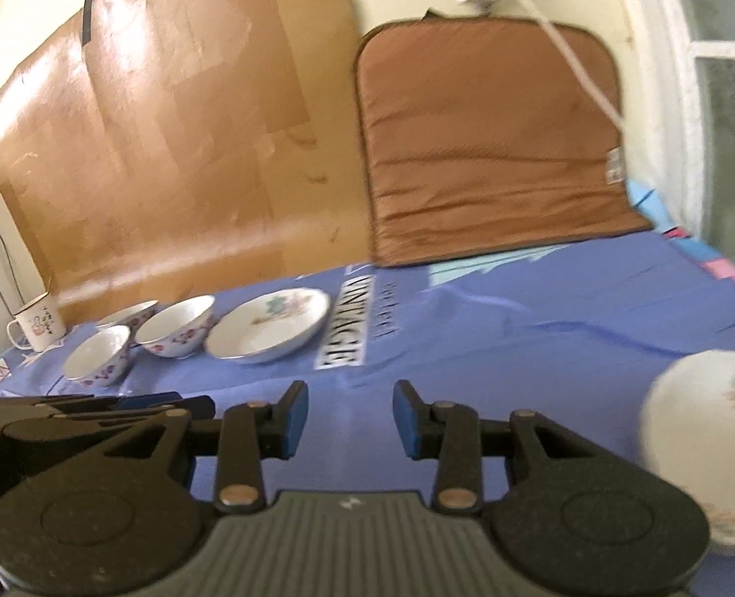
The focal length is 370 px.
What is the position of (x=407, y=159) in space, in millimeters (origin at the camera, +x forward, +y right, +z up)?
(443, 52, 175)

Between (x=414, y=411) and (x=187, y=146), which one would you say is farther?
(x=187, y=146)

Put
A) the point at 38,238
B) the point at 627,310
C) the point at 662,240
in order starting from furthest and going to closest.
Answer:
the point at 38,238 → the point at 662,240 → the point at 627,310

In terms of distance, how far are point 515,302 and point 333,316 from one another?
0.16 m

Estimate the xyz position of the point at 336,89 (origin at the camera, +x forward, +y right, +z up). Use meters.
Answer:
(0.416, -0.037, 0.265)

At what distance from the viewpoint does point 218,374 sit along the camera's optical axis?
293 millimetres

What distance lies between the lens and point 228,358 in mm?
277

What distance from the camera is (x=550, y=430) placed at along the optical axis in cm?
7.7

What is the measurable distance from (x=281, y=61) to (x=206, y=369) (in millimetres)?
380

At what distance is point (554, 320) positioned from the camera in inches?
9.60

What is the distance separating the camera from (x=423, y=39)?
36.5cm

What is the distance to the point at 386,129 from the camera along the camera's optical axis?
0.43 meters

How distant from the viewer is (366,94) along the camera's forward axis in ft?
1.34

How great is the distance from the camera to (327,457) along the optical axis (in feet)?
0.63

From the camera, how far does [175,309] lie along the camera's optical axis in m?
0.37

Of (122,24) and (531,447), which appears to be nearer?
(531,447)

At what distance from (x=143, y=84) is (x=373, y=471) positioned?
568 millimetres

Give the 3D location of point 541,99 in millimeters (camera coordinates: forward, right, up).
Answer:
(386, 226, 252)

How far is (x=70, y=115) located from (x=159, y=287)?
0.35 metres

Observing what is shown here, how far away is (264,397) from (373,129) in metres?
0.34

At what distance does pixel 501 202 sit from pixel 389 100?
7.52 inches

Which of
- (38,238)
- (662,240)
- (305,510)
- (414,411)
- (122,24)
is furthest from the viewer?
(38,238)

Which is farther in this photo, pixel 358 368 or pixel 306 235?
pixel 306 235
